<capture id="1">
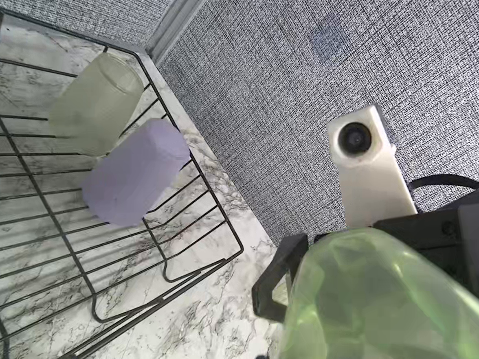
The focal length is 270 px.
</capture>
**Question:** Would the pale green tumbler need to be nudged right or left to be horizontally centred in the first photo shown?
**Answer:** right

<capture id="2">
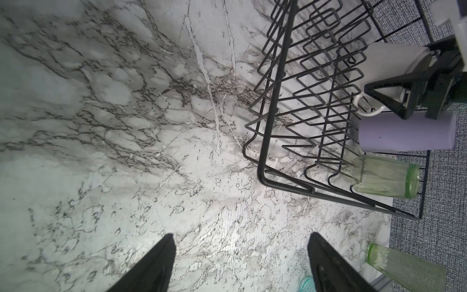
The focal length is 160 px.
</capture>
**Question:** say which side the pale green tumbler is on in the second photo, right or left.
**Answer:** right

